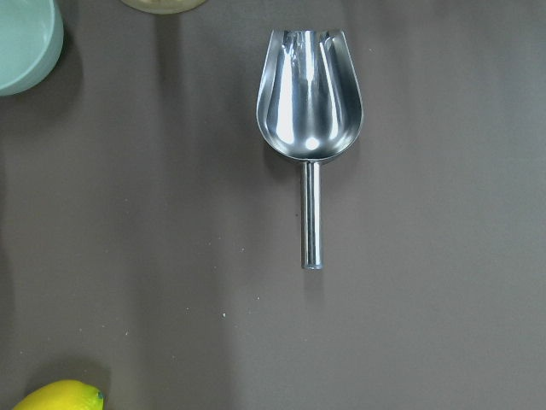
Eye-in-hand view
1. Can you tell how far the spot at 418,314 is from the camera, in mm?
384
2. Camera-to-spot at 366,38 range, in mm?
399
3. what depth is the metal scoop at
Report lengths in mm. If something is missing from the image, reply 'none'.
370
